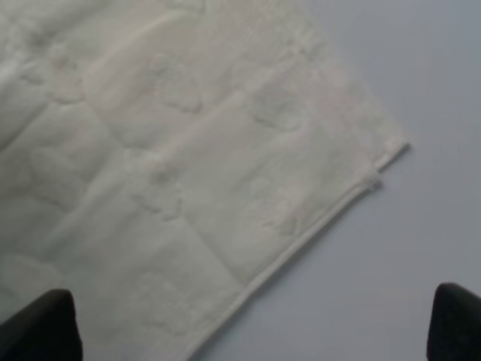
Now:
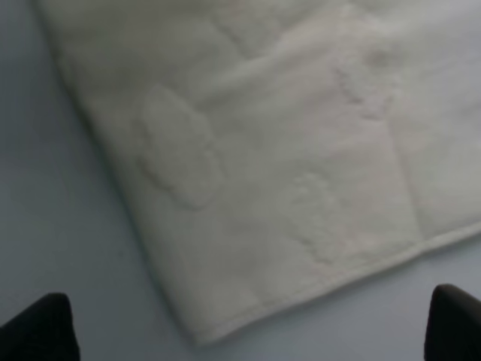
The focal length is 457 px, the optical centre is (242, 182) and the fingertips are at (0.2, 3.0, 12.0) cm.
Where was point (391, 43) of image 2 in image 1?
[165, 164]
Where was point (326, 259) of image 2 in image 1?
[181, 331]
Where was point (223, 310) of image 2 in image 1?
out of view
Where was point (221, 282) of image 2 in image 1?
out of view
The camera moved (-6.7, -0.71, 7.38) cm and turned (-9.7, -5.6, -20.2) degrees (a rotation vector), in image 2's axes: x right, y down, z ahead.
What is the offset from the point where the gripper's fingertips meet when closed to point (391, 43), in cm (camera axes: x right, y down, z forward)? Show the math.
Same point in image 1: (165, 164)
Lens distortion: small
Without the rotation = (165, 164) rotated by (9.7, 5.6, 20.2) degrees = (233, 69)
Disparity in x = 233 - 391 = -158 px
Pixels from centre = 233 - 242 = -9 px
Depth = (focal length * move right - pixels from centre * move ahead) / disparity = (457 * (-6.7) - (-9) * 7.38) / (-158) = (-3061.9 - (-66.42)) / (-158) = -2995.48 / (-158) = 19.0 cm
Right of the camera = (x - centre x) * depth / focal length = (391 - 242) * 19.0 / 457 = 6.2 cm
Down from the camera = (y - centre y) * depth / focal length = (43 - 182) * 19.0 / 457 = -5.8 cm
From the fingertips = (right, down, depth) - fingertips = (6.2, -5.8, 19.0) - (0.2, 3.0, 12.0) = (6.0, -8.8, 7.0) cm
If I closed now, would that point be between the fingertips? no
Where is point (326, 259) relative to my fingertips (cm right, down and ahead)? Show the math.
Same point in image 1: (181, 331)
Lens distortion: small
Without the rotation = (181, 331) rotated by (9.7, 5.6, 20.2) degrees = (194, 229)
Disparity in x = 194 - 326 = -132 px
Pixels from centre = 194 - 242 = -48 px
Depth = (focal length * move right - pixels from centre * move ahead) / disparity = (457 * (-6.7) - (-48) * 7.38) / (-132) = (-3061.9 - (-354.24)) / (-132) = -2707.66 / (-132) = 20.5 cm
Right of the camera = (x - centre x) * depth / focal length = (326 - 242) * 20.5 / 457 = 3.8 cm
Down from the camera = (y - centre y) * depth / focal length = (259 - 182) * 20.5 / 457 = 3.5 cm
From the fingertips = (right, down, depth) - fingertips = (3.8, 3.5, 20.5) - (0.2, 3.0, 12.0) = (3.6, 0.5, 8.5) cm
If I closed now, would that point be between the fingertips? no
